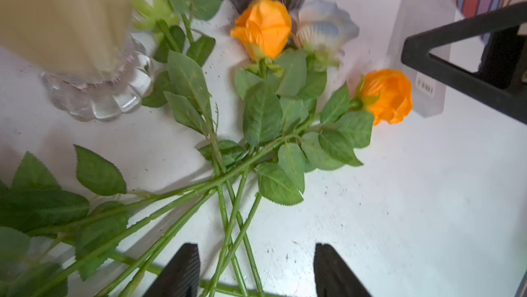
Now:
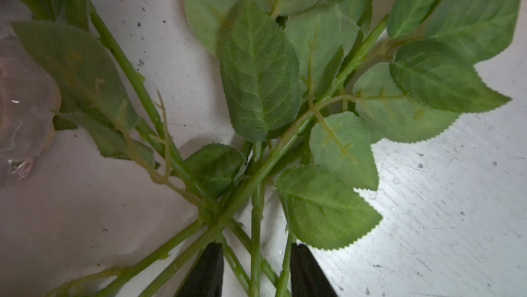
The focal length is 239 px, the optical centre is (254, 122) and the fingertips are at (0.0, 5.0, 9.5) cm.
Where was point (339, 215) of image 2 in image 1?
[284, 191]
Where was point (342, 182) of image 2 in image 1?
[288, 178]
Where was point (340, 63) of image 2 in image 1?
[298, 124]
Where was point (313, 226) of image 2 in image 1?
[271, 190]
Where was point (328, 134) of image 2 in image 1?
[287, 153]
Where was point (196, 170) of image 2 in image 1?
[220, 149]
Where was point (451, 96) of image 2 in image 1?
[341, 156]
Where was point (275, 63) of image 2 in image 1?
[272, 111]
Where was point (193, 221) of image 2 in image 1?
[205, 178]
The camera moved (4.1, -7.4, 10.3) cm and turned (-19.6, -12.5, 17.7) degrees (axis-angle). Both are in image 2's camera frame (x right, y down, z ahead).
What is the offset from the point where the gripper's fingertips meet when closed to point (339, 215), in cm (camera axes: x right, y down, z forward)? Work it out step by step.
In image 1: (284, 191)
Lens distortion: small
Without the rotation = (284, 191) rotated by (19.6, 12.5, -17.7) degrees = (345, 89)
Disparity in y = 89 - 215 = -126 px
Pixels from centre = 89 - 122 = -33 px
Depth = (focal length · move down - pixels from centre · move ahead) / disparity = (239 · (-7.4) - (-33) · 10.3) / (-126) = (-1768.6 - (-339.9)) / (-126) = -1428.7 / (-126) = 11.3 cm
Right of the camera ≈ 4.0 cm
Down from the camera ≈ 4.1 cm
From the fingertips = (right, down, depth) - fingertips = (4.0, 4.1, 11.3) - (0.0, 5.0, 9.5) = (4.0, -0.9, 1.8) cm
Between the fingers? no
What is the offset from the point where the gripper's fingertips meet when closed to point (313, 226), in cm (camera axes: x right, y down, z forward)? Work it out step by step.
In image 1: (271, 190)
Lens distortion: small
Without the rotation = (271, 190) rotated by (19.6, 12.5, -17.7) degrees = (331, 92)
Disparity in y = 92 - 226 = -134 px
Pixels from centre = 92 - 122 = -30 px
Depth = (focal length · move down - pixels from centre · move ahead) / disparity = (239 · (-7.4) - (-30) · 10.3) / (-134) = (-1768.6 - (-309)) / (-134) = -1459.6 / (-134) = 10.9 cm
Right of the camera ≈ 2.7 cm
Down from the camera ≈ 4.4 cm
From the fingertips = (right, down, depth) - fingertips = (2.7, 4.4, 10.9) - (0.0, 5.0, 9.5) = (2.7, -0.6, 1.4) cm
Between the fingers? no
